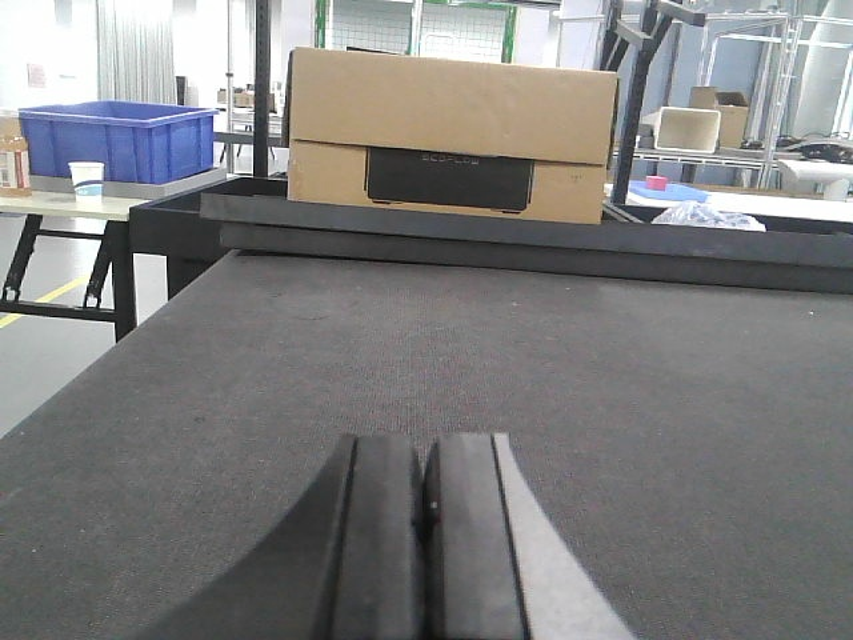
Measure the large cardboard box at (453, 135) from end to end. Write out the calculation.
Actual span ≈ 44.9 cm
Edges: (289, 123), (609, 148)
Span in the image = √((609 - 289)² + (148 - 123)²) = 321 px
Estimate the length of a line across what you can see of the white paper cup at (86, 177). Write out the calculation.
Actual span ≈ 7.9 cm
Edges: (86, 162), (86, 200)
Span in the image = 200 - 162 = 38 px
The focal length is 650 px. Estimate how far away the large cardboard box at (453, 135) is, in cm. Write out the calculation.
Depth = focal length × actual span / span in the image = 650 × 44.9 / 321 = 90.9 cm
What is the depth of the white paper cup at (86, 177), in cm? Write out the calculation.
Depth = focal length × actual span / span in the image = 650 × 7.9 / 38 = 135.1 cm
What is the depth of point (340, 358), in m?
0.598
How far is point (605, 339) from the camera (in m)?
0.694
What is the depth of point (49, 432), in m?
0.445
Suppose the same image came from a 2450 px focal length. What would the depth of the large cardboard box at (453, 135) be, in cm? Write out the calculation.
Depth = focal length × actual span / span in the image = 2450 × 44.9 / 321 = 342.7 cm
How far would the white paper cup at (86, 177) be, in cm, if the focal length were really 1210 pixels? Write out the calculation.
Depth = focal length × actual span / span in the image = 1210 × 7.9 / 38 = 251.6 cm
